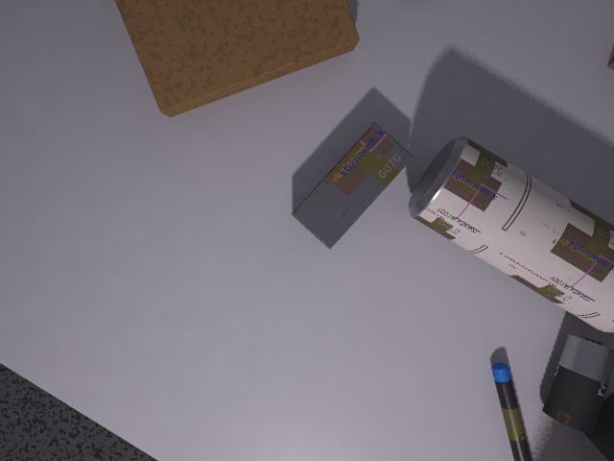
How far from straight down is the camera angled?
roughly 2°
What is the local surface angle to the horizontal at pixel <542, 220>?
roughly 2°
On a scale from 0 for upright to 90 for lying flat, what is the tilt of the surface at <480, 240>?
roughly 34°
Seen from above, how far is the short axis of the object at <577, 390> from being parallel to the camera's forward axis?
roughly 70°
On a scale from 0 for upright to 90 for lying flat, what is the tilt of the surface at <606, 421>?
roughly 0°
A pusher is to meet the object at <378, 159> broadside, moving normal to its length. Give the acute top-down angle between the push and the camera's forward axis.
roughly 48°
